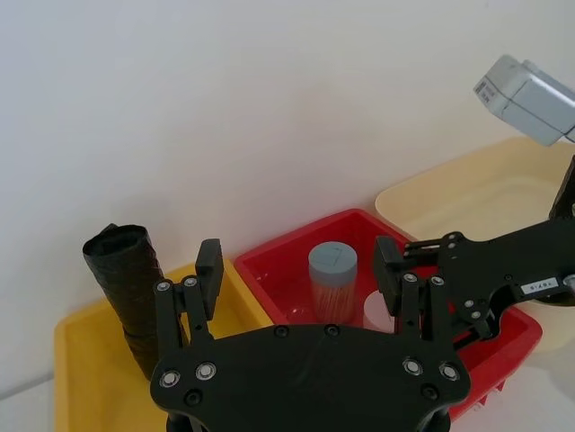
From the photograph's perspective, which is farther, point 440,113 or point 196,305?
point 440,113

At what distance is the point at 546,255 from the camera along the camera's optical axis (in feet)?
0.707

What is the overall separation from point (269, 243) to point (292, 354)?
31.2cm

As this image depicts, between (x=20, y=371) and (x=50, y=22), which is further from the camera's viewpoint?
(x=20, y=371)

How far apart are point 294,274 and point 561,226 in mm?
286

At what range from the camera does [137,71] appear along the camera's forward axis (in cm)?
28.5

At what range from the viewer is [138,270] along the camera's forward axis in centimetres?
27.2

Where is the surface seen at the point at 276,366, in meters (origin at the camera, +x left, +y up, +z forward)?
(0.003, -0.045, 0.107)

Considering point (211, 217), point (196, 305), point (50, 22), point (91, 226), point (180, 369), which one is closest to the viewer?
point (180, 369)

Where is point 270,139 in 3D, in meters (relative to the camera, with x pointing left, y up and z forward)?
(0.016, 0.081, 0.372)

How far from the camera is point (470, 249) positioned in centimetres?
24.5

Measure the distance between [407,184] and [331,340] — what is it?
433 millimetres

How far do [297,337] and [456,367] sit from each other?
50 millimetres

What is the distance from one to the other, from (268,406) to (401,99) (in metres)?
0.423

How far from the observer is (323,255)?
0.370 metres

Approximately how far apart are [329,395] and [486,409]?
0.294 meters

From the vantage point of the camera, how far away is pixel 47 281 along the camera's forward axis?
32.8 centimetres

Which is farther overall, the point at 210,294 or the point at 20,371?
the point at 20,371

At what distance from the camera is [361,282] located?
444mm

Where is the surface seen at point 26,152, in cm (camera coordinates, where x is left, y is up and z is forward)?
(19.7, 4.9, 26.5)

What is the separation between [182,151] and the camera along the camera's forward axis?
328 mm

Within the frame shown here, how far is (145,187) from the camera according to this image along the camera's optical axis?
1.055 feet

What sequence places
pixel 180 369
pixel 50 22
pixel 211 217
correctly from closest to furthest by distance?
pixel 180 369 < pixel 50 22 < pixel 211 217
